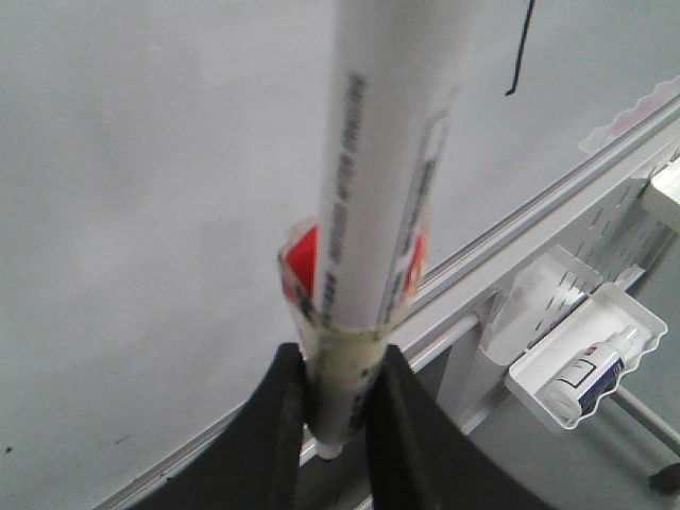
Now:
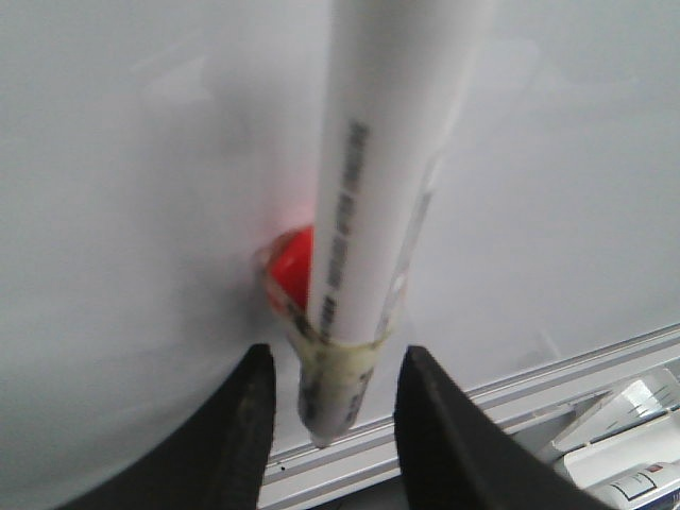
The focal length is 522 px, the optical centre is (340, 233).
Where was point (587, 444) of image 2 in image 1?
[526, 351]
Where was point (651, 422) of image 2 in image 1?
[578, 309]
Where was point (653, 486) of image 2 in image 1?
[593, 366]
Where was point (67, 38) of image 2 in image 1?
out of view
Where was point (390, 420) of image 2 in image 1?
hidden
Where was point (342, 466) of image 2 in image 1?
hidden
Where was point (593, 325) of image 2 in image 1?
[428, 233]
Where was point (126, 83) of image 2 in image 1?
out of view
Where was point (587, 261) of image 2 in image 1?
hidden
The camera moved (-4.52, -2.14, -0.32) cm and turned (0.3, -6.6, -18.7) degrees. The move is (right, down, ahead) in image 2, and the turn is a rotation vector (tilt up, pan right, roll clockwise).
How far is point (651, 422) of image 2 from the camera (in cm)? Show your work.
Same point in image 1: (578, 309)
Lens distortion: small
With the camera's turn undone = (578, 309) rotated by (-0.3, 6.6, 18.7) degrees = (613, 403)
Shift in x = 613 - 651 = -38 px
Pixels from centre = 613 - 340 = 273 px
Depth = (focal length × move right - pixels from centre × move ahead) / shift = (522 × (-4.52) - 273 × (-0.32)) / (-38) = (-2359.44 - (-87.36)) / (-38) = -2272.08 / (-38) = 59.8 cm
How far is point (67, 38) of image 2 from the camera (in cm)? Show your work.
Same point in image 1: out of view, so can't triangulate
Depth by eye ≈ 6.1 cm
